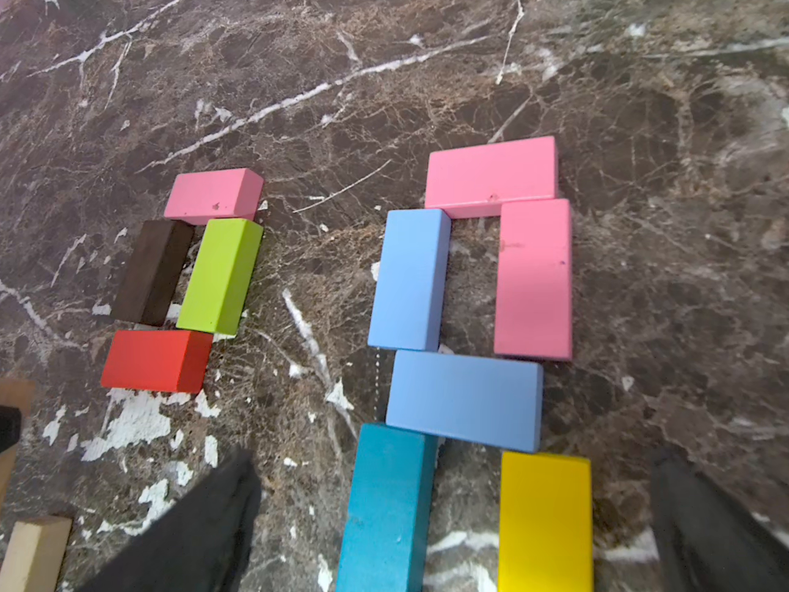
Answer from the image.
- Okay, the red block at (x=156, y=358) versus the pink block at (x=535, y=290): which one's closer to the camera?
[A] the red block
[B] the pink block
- [B]
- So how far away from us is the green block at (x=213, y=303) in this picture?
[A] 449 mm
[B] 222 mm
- [B]
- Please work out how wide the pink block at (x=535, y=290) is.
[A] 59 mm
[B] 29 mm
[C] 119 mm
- [B]
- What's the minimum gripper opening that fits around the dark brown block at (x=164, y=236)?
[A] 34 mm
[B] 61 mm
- [A]
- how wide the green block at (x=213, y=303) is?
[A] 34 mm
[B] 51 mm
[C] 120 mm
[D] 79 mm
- [A]
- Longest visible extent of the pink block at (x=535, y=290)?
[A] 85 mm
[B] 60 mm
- [B]
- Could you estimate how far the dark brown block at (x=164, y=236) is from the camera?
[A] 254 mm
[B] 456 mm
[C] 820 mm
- [A]
